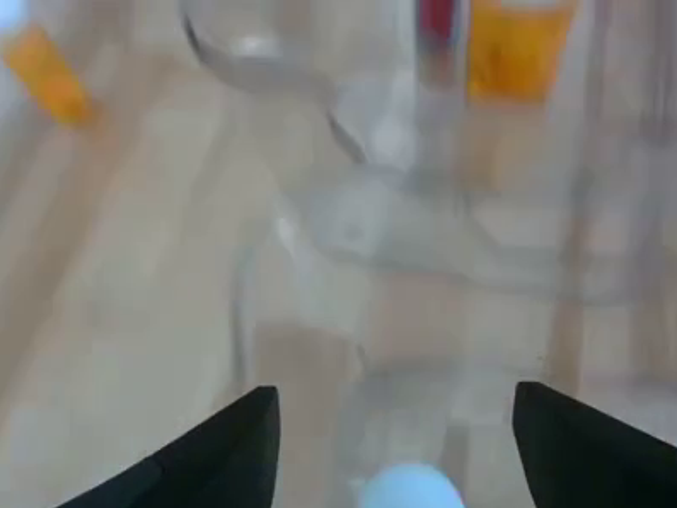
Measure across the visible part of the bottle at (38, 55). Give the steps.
Real size ~ 2.3 cm
Opposite edges: (16, 74), (54, 43)
Size in pixels = sqrt((54 - 16)**2 + (74 - 43)**2) = 49 px
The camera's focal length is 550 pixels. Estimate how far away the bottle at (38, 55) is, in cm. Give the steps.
Distance from the camera = focal length * real size / size in pixels = 550 * 2.3 / 49 = 25.8 cm
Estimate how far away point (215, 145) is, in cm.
27.2
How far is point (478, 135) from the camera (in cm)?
25.6
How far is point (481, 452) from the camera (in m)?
0.200
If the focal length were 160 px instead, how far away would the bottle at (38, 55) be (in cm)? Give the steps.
Distance from the camera = focal length * real size / size in pixels = 160 * 2.3 / 49 = 7.5 cm
